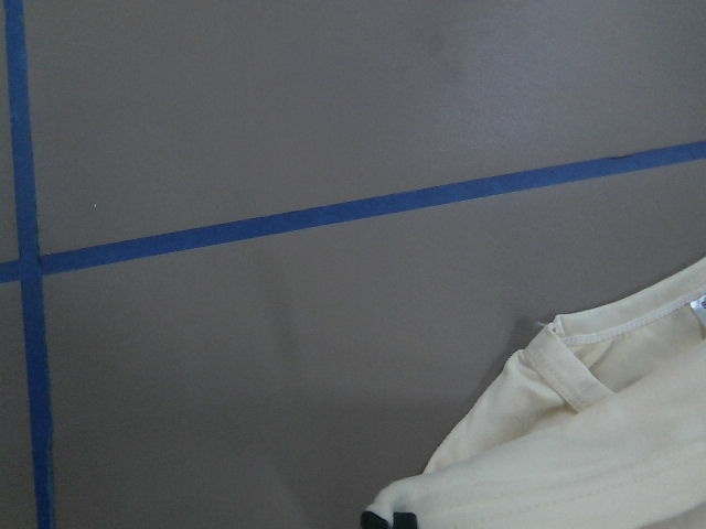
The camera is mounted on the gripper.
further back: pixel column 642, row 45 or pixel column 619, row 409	pixel column 642, row 45
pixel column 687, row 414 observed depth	0.23 metres
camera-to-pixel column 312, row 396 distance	0.24 metres
